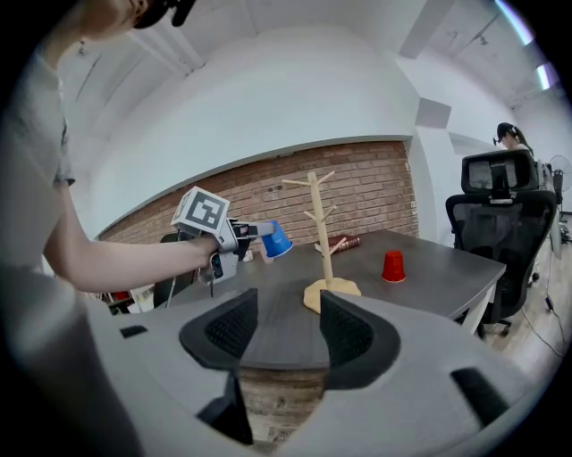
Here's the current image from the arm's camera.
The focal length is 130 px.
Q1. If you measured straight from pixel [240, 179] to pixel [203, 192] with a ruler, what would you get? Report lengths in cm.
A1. 86.4

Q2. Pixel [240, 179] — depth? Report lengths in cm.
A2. 97.7

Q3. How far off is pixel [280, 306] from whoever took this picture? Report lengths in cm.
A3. 34.4

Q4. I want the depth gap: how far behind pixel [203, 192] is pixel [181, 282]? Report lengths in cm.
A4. 57.3

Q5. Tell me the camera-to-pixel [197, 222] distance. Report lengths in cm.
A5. 18.1

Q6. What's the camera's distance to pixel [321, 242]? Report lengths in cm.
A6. 33.6

